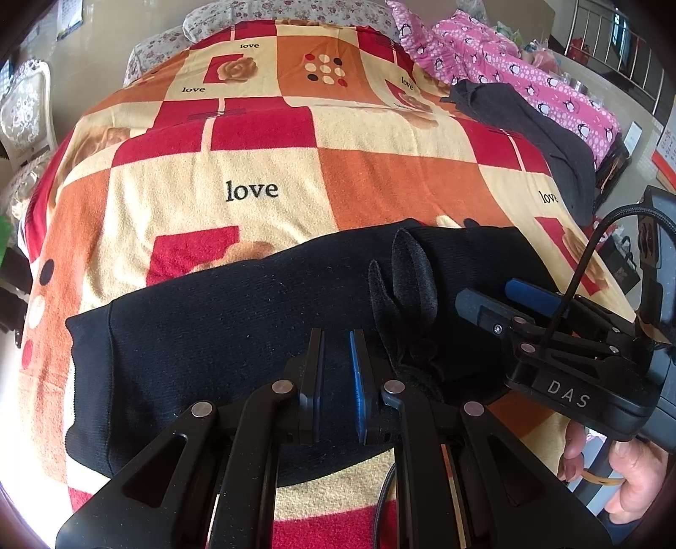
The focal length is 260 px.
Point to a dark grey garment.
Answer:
(545, 127)

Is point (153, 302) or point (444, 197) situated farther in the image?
point (444, 197)

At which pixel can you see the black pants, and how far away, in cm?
(237,334), 13.9 cm

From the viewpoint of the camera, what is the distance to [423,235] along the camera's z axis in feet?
0.53

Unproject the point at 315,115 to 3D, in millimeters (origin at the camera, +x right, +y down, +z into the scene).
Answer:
(-23, -201, 282)

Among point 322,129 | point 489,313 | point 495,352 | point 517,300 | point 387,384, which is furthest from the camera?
point 322,129

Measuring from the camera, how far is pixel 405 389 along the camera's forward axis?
78 millimetres

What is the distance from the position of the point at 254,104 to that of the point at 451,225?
42.0 cm

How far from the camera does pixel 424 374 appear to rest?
137mm

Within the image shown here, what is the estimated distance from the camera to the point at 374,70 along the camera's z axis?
60.8cm

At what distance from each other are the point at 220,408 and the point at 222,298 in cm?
8.4

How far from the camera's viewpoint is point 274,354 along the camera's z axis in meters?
0.14

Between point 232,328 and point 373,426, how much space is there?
10.1cm

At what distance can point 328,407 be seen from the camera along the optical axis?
4.96 inches

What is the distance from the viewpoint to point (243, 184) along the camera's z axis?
0.24 metres

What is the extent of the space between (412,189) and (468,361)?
0.714 feet

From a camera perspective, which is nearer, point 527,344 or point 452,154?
point 527,344

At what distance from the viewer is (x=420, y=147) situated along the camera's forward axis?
30.9 cm

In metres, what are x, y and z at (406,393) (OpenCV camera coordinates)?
(0.023, 0.038, 0.076)
